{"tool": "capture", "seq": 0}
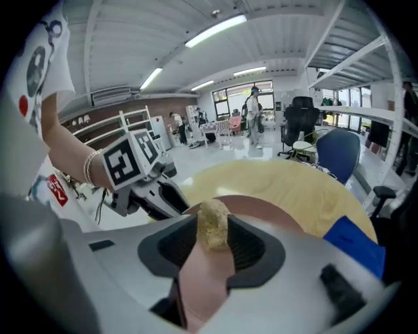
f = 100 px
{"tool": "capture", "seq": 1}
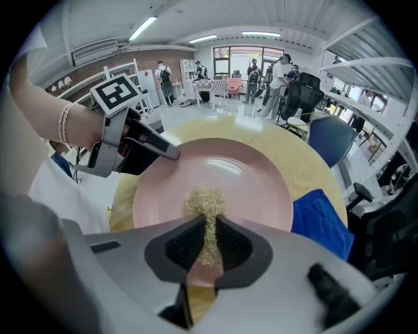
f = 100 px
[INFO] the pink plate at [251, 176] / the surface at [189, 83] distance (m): 5.80
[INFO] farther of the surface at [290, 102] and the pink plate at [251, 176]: surface at [290, 102]
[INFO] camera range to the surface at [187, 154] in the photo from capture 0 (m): 3.16
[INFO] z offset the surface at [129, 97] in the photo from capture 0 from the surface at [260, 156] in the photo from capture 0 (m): 0.72
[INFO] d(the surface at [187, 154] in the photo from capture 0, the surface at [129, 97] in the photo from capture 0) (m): 3.48
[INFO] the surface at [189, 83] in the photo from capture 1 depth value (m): 3.99
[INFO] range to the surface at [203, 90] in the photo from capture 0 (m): 4.89
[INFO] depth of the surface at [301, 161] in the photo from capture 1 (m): 0.21
